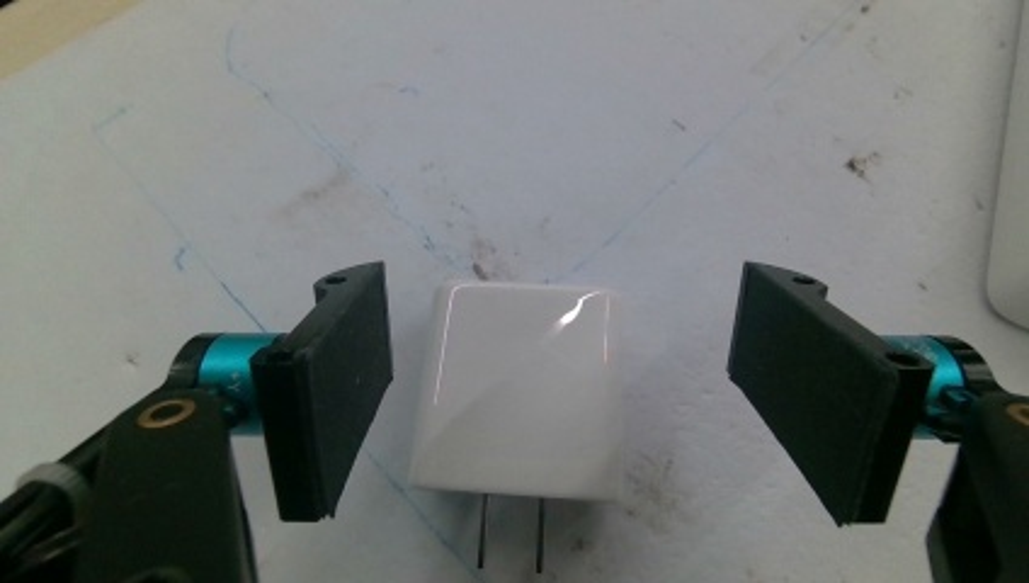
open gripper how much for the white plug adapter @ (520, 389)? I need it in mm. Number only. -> 45
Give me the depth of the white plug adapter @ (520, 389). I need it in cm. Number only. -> 11.7
